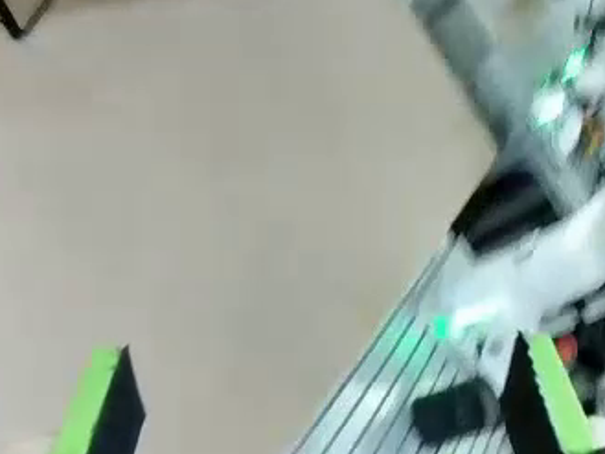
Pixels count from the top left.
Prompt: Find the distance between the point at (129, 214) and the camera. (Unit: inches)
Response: The camera depth at the point at (129, 214) is 18.7 in.

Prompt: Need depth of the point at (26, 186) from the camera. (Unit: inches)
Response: The camera sees the point at (26, 186) at a depth of 16.4 in.

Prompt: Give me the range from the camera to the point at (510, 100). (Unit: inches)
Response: The camera depth at the point at (510, 100) is 80.5 in.

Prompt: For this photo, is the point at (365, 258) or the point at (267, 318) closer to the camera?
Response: Of the point at (365, 258) and the point at (267, 318), the shallower in depth is the point at (267, 318).

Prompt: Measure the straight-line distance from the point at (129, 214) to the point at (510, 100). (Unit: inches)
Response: In the real scene, the point at (129, 214) and the point at (510, 100) are separated by 71.1 in, point to point.

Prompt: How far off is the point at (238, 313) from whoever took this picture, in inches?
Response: From the lens, the point at (238, 313) is about 20.1 in away.

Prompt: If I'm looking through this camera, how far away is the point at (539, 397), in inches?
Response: The camera sees the point at (539, 397) at a depth of 4.7 in.

